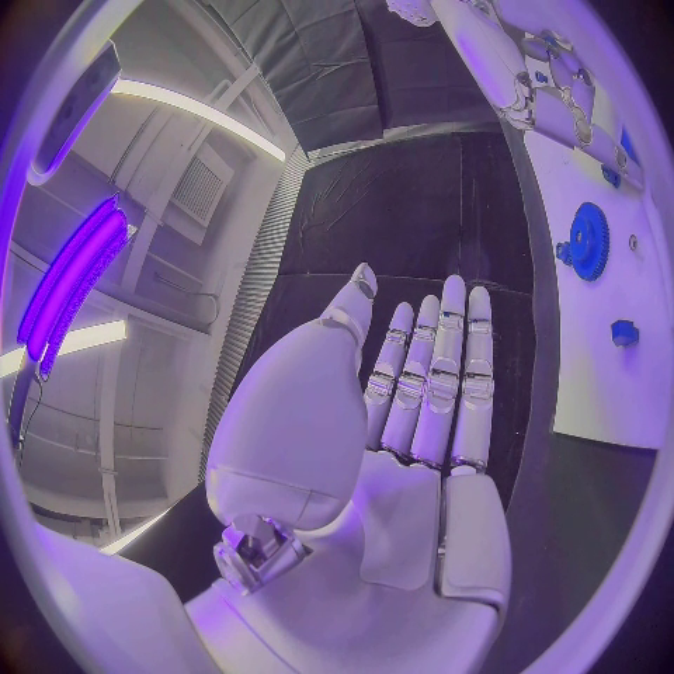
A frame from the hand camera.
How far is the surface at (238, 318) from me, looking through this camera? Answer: 1394 mm.
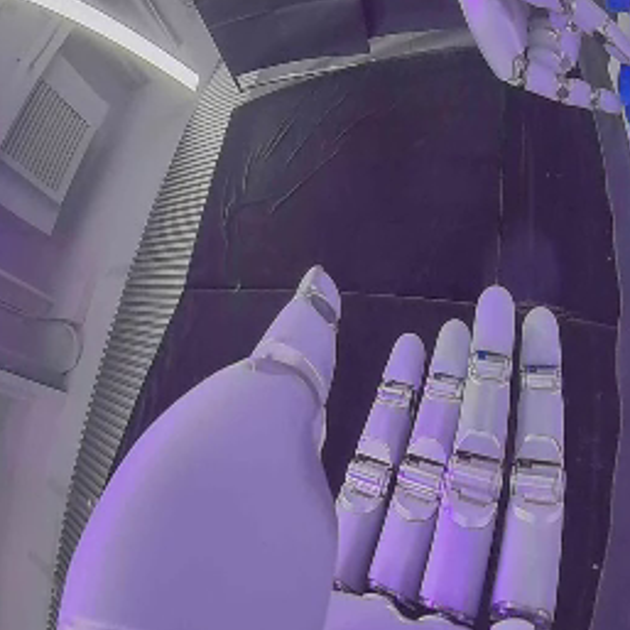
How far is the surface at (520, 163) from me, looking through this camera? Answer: 783 mm.
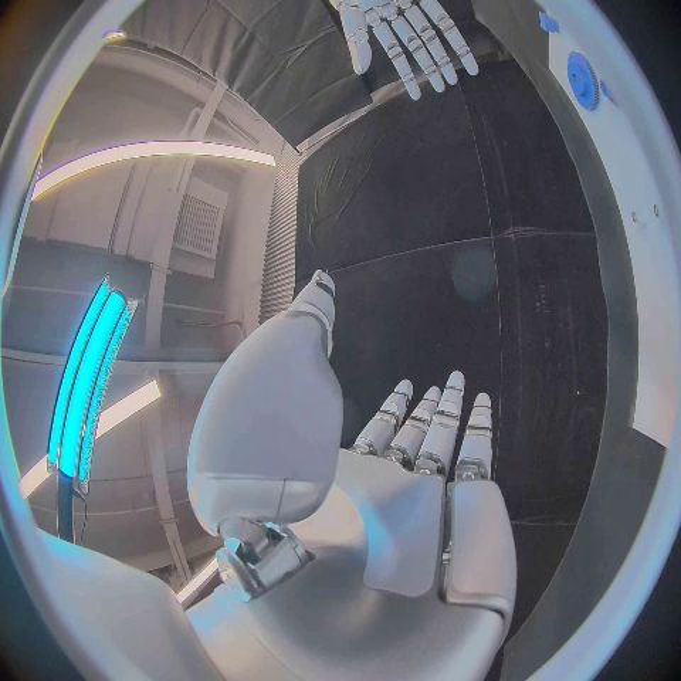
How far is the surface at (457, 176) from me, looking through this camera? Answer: 555 mm.
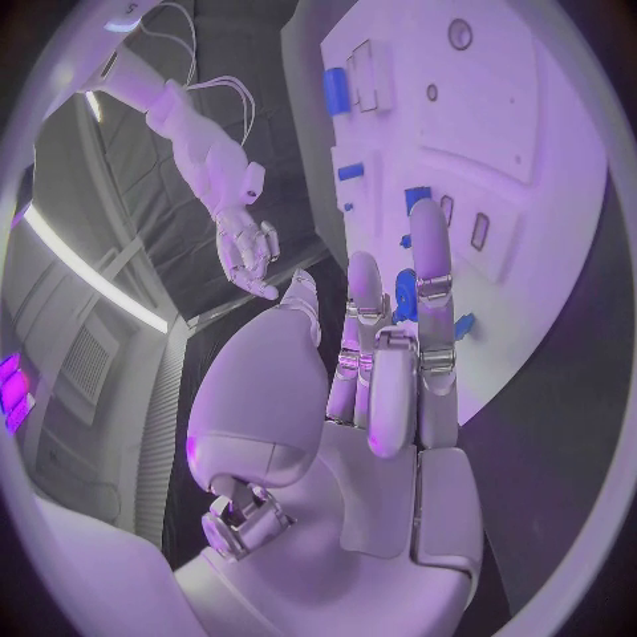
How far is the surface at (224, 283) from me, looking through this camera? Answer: 1209 mm.
